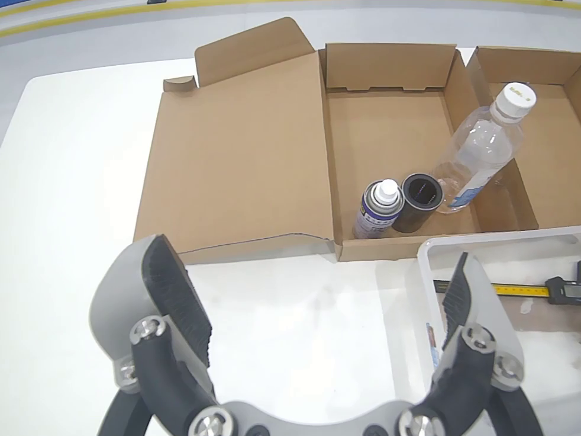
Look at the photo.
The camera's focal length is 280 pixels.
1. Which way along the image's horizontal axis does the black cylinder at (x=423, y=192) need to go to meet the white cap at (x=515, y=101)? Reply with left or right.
right
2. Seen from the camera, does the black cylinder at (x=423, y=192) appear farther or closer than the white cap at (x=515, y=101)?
farther
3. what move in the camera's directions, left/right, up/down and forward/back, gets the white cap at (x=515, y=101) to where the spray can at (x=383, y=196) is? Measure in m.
0.102m to the left, 0.076m down, 0.055m forward
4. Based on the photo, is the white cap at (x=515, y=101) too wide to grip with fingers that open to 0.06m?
no
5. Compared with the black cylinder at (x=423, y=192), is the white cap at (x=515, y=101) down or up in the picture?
up
